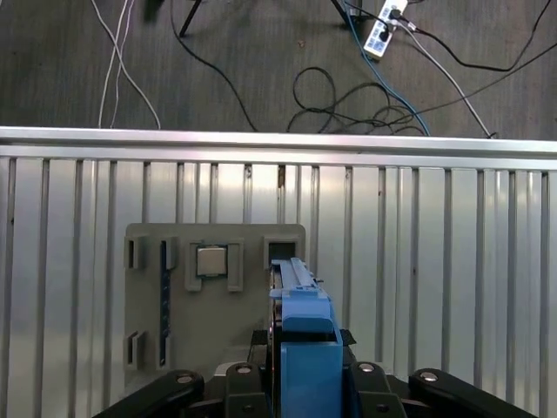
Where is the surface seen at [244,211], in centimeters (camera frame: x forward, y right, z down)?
(41.0, -3.8, -0.2)

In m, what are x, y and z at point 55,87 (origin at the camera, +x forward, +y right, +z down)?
(1.261, -0.816, -0.463)

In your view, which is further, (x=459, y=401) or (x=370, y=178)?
(x=370, y=178)

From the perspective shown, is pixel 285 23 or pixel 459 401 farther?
pixel 285 23

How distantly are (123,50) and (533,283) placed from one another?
1.402m

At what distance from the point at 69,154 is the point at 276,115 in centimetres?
94.1

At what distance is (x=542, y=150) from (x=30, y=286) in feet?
2.073

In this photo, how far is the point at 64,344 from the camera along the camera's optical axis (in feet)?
1.317

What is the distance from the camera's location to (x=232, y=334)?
39.6 cm

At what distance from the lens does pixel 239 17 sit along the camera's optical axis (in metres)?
1.266

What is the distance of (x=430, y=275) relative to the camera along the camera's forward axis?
16.13 inches

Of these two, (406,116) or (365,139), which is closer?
(365,139)

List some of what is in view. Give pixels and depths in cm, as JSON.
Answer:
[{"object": "disk", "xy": [294, 286], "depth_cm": 15.1}, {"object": "grey plate", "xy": [218, 330], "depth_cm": 39.6}, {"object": "floor", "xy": [349, 87], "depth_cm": 127.0}, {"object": "small silver processor chip", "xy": [211, 260], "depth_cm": 38.8}]

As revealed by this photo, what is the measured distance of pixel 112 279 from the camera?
407 mm

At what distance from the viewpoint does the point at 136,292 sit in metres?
0.395

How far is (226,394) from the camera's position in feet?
0.318

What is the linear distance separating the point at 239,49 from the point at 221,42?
7.2 centimetres

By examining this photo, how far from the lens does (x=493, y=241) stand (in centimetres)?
41.1
